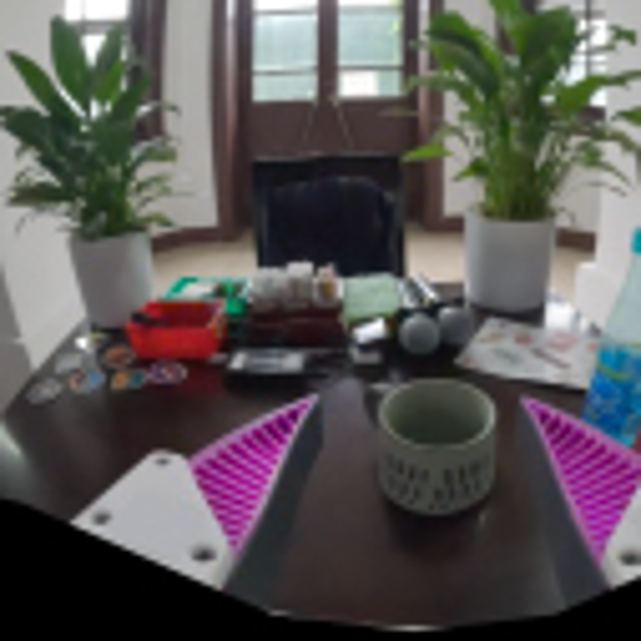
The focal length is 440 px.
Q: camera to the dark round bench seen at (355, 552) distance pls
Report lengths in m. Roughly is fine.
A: 0.4 meters
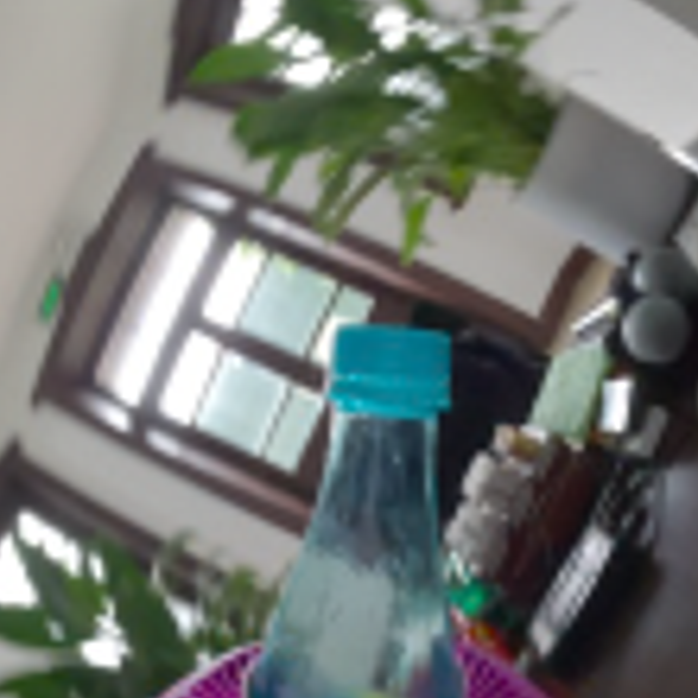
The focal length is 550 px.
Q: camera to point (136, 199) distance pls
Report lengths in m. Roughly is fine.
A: 4.2 meters
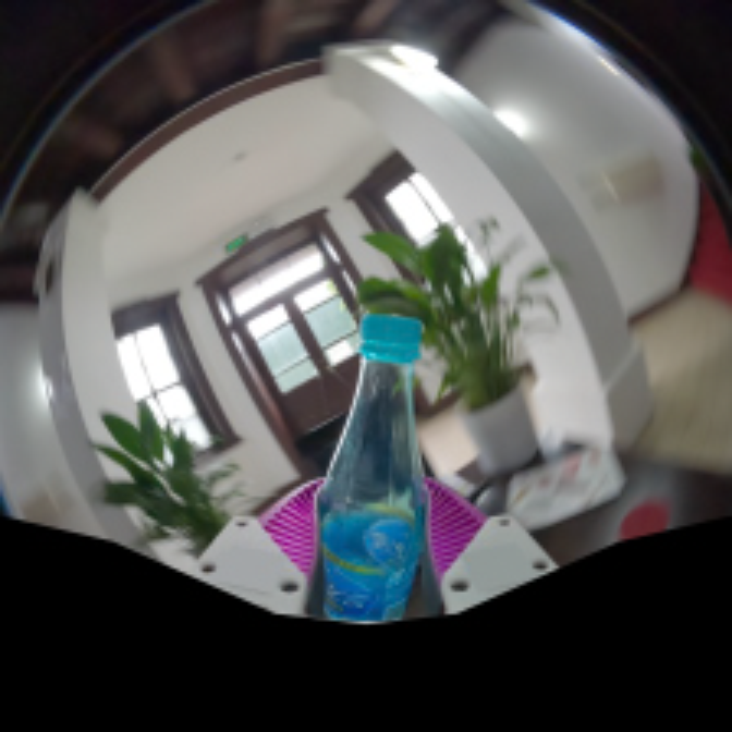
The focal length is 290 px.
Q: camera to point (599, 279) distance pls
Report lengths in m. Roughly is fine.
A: 1.1 meters
